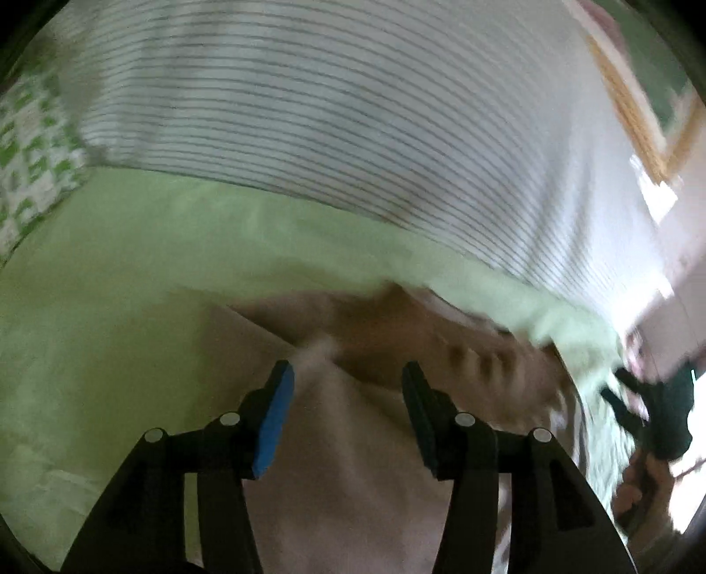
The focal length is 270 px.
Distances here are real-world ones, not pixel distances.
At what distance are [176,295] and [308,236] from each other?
121 mm

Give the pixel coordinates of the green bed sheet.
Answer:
(110, 309)

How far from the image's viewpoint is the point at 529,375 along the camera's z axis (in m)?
0.28

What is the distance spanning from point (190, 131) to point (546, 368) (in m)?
0.49

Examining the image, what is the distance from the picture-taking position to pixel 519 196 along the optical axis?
0.25 meters

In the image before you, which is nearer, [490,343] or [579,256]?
[490,343]

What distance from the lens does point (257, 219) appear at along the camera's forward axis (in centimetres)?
21.8

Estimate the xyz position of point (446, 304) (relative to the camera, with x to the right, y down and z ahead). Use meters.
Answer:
(0.101, 0.008, 0.270)

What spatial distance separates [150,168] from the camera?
0.19 meters

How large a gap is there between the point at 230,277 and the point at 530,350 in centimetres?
36.7

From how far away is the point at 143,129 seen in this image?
15.6 cm

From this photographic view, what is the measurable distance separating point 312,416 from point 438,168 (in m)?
0.23

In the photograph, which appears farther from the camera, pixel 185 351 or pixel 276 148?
pixel 276 148

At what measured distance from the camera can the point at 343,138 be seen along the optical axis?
201 mm

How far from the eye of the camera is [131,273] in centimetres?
16.0

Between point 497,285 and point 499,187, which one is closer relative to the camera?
point 499,187

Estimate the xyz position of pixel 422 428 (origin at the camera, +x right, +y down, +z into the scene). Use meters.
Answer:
(0.024, 0.043, 0.080)

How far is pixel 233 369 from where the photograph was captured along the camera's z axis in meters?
0.17
